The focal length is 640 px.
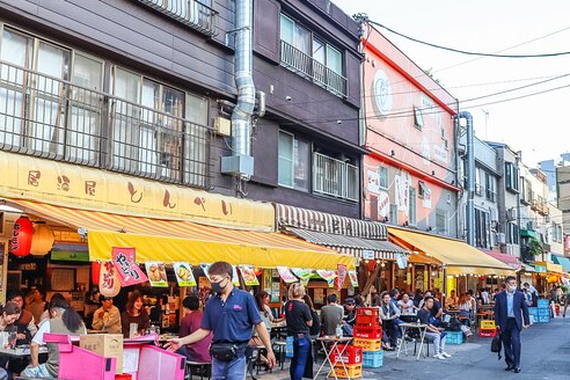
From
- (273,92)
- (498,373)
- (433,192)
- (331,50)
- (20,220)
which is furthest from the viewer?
(433,192)

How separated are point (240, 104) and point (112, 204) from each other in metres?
4.82

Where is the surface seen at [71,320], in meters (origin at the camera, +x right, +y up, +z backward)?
(-2.93, -1.79, -8.64)

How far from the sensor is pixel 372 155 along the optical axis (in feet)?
72.2

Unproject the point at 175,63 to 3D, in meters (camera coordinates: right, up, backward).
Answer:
(-2.32, 2.69, -13.54)

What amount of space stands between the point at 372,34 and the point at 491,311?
37.4 ft

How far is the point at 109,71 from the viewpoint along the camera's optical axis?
480 inches

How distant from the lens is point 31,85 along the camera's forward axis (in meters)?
10.5

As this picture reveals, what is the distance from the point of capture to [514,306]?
14.0 meters

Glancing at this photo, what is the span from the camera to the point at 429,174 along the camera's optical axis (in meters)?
27.3

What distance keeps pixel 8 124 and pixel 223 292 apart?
17.2ft

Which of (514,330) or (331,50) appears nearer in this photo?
(514,330)

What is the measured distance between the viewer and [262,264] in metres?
11.7

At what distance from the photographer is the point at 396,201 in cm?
2405

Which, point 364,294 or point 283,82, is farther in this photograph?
point 364,294

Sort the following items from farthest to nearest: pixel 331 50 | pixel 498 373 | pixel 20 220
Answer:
pixel 331 50 > pixel 498 373 > pixel 20 220

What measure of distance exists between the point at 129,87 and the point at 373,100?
452 inches

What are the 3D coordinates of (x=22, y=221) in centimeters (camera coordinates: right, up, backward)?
(-413, -50, -991)

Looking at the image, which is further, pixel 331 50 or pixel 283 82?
pixel 331 50

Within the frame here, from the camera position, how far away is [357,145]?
67.9ft

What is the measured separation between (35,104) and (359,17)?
45.2 ft

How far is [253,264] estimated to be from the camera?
11449 millimetres

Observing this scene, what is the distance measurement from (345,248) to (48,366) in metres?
10.5
